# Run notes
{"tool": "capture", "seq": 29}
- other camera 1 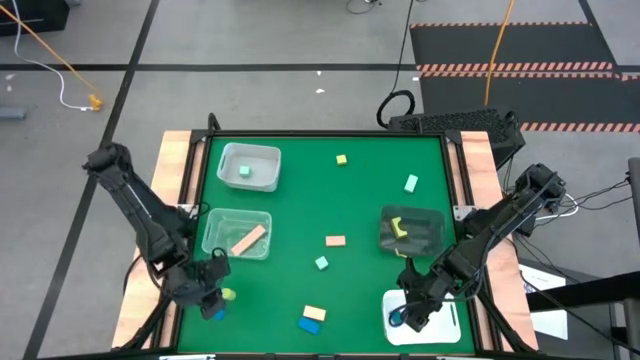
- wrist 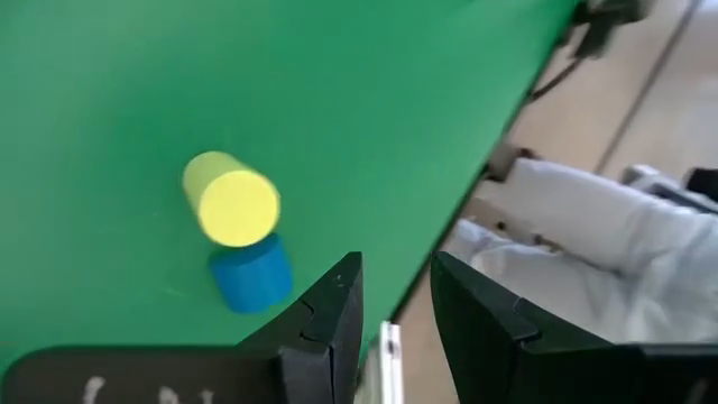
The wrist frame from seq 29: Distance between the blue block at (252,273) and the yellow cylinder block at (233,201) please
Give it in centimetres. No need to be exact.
Roughly 6 cm
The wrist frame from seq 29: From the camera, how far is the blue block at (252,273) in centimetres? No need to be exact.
Roughly 18 cm
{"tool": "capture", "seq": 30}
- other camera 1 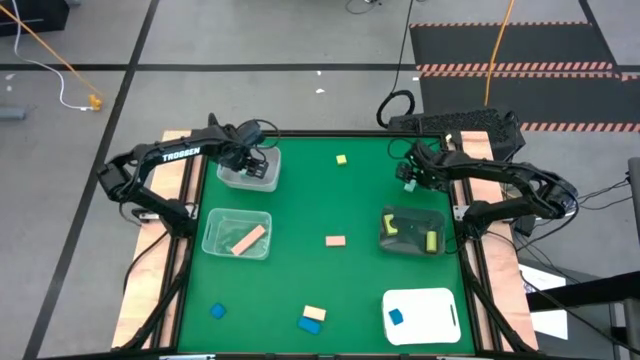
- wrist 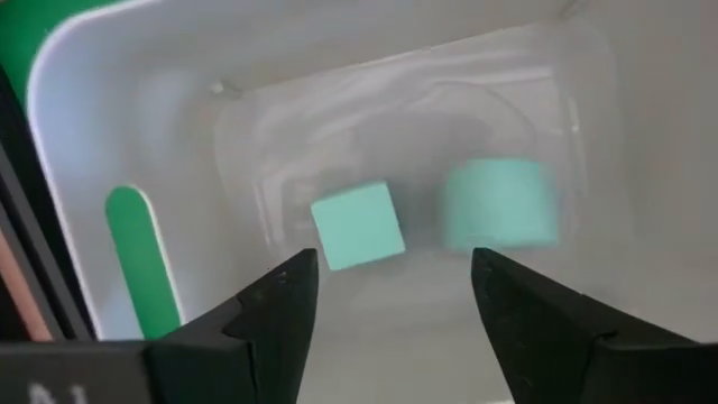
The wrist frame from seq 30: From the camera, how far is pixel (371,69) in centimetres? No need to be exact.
Roughly 16 cm
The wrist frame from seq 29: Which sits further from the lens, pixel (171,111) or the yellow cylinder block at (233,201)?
Pixel (171,111)
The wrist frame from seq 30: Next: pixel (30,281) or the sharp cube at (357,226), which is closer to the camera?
The sharp cube at (357,226)
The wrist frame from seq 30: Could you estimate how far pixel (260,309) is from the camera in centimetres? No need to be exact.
Roughly 7 cm
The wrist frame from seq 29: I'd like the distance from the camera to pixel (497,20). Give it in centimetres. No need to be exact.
Roughly 25 cm
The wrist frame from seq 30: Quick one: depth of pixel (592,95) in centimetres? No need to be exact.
Roughly 15 cm
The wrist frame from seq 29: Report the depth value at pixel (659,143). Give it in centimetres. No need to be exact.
Roughly 209 cm
